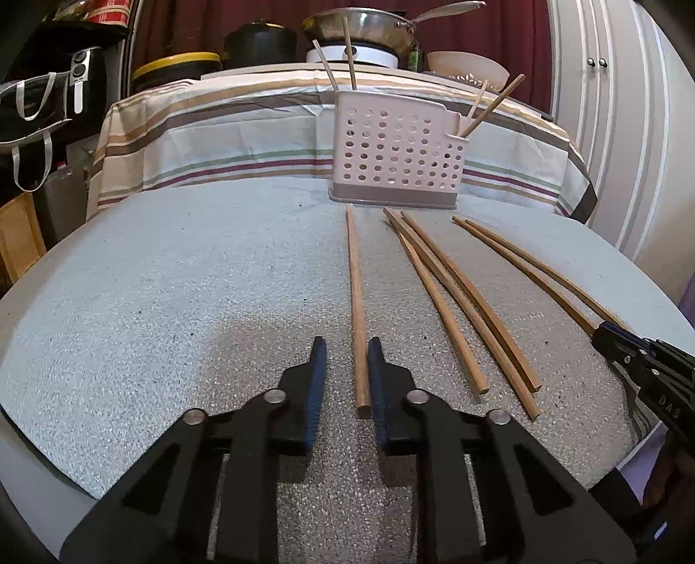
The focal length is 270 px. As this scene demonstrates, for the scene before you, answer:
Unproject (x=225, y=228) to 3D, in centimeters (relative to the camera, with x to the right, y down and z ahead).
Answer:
(-12.1, -5.2, 24.3)

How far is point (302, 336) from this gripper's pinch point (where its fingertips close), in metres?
0.025

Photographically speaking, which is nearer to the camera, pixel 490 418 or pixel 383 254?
pixel 490 418

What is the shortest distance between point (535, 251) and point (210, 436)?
0.334m

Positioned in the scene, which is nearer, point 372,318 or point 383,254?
point 372,318

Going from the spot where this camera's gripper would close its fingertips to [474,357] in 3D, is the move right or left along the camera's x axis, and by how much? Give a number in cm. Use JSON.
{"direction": "right", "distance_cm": 7.0}

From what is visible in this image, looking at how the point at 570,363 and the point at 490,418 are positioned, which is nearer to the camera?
the point at 490,418

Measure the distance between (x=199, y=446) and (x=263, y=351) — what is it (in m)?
0.074

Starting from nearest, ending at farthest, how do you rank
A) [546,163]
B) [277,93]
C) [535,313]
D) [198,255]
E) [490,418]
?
[490,418], [535,313], [198,255], [277,93], [546,163]

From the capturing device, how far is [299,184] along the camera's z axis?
1.264 feet

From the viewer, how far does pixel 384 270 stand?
0.651 ft

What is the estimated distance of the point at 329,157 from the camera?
49.2 centimetres

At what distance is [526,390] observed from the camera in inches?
4.18

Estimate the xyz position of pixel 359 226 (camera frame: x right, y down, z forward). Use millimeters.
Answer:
(12, -54, 263)

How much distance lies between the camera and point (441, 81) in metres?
0.462

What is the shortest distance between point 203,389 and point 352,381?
0.070m

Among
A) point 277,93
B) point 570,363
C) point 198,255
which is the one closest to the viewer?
point 570,363

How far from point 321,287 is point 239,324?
2.32 inches

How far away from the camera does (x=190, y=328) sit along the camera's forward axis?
132 mm

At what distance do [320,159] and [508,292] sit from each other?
43.7 cm

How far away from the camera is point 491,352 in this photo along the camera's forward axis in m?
0.134

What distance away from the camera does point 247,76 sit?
0.414m

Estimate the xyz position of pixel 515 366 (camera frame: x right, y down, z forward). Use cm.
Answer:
(9.3, 4.8, 12.1)

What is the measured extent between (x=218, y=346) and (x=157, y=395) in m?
0.044

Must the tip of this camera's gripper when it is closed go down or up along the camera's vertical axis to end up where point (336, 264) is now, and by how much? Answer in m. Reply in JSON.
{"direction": "up", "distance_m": 0.047}

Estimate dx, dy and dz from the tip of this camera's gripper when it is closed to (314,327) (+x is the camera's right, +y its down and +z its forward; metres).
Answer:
(-0.018, -0.009, 0.013)

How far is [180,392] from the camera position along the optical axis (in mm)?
98
